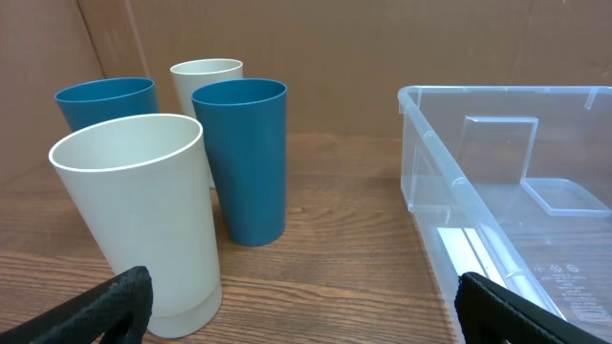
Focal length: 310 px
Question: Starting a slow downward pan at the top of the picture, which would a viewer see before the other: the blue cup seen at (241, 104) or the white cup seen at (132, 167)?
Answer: the blue cup

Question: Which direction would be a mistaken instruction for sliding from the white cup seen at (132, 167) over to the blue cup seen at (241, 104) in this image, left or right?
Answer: left

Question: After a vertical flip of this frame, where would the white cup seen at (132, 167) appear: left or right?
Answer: left

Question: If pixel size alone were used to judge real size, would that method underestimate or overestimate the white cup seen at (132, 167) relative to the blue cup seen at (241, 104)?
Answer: overestimate

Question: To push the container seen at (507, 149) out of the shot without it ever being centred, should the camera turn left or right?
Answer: left

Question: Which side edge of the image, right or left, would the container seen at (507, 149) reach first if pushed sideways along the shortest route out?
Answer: right

